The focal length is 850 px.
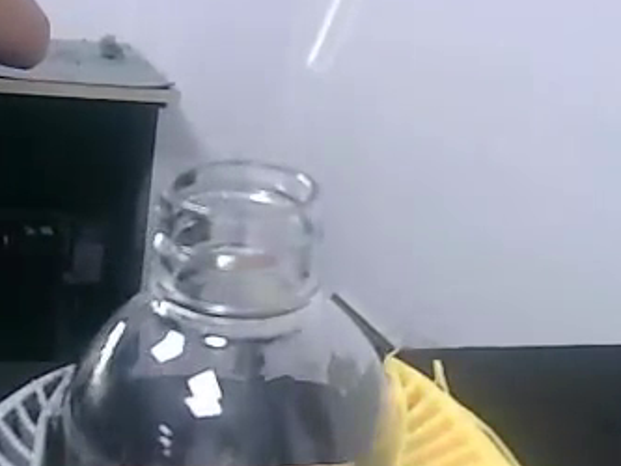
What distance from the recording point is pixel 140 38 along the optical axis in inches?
62.43

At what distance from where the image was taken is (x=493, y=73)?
1.04 metres

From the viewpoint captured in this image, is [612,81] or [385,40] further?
[385,40]

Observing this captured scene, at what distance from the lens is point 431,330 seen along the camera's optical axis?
1.15 meters

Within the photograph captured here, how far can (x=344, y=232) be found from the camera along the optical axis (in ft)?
4.39

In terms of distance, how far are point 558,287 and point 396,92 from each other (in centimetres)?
38.4

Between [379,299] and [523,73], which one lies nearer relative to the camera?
[523,73]

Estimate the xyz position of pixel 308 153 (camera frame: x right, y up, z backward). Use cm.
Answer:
(-0.3, 13.1, -141.6)

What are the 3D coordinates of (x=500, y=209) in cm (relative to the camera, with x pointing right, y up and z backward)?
(22.2, 2.7, -103.4)

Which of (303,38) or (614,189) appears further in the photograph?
(303,38)

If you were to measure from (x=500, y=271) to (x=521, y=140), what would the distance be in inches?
6.09

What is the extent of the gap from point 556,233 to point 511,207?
0.07 meters

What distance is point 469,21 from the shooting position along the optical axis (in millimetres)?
1078

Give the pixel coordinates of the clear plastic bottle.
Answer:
[219, 444]

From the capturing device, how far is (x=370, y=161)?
1.27 metres

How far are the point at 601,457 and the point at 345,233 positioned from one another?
87.1cm

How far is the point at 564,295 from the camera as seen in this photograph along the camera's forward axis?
95.2cm

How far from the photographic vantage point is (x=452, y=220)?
3.647 ft
